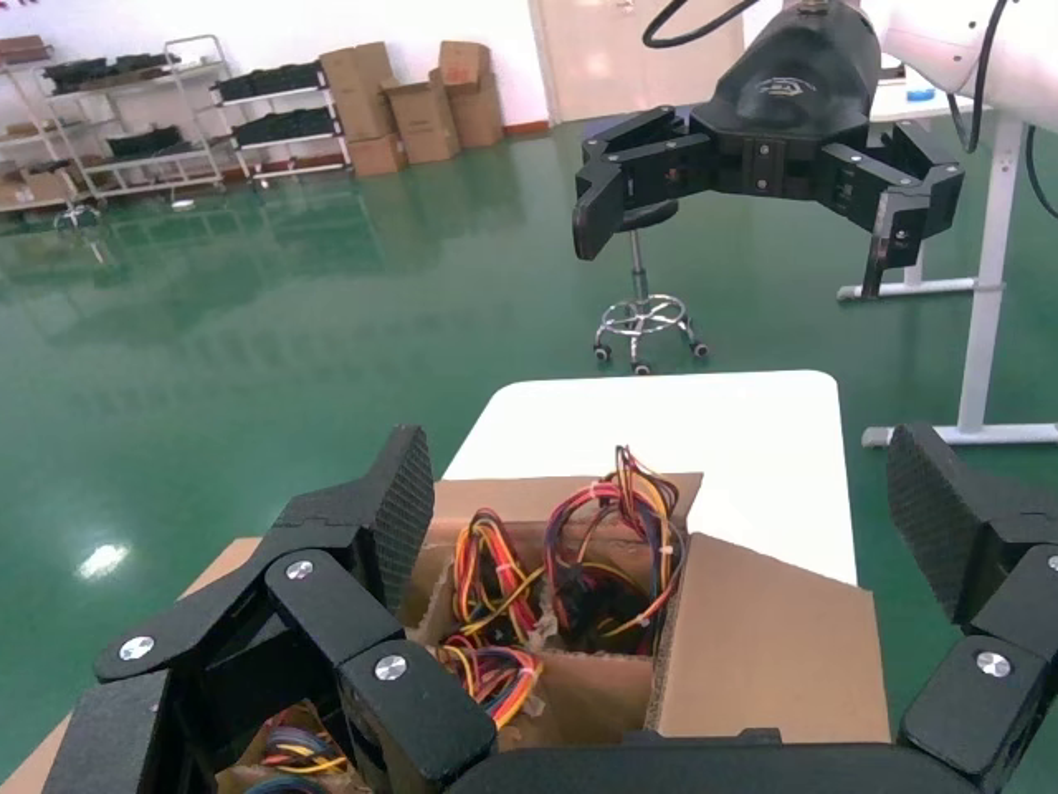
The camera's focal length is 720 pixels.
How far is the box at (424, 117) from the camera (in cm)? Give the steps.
True size ~ 38.7 cm
Endpoints: (397, 126), (449, 109)
Size in pixels = sqrt((449 - 397)**2 + (126 - 109)**2) = 55 px
Depth = focal length * true size / size in pixels = 720 * 38.7 / 55 = 506.6 cm
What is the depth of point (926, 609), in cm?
144.0
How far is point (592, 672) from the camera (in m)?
0.434
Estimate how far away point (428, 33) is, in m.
4.985
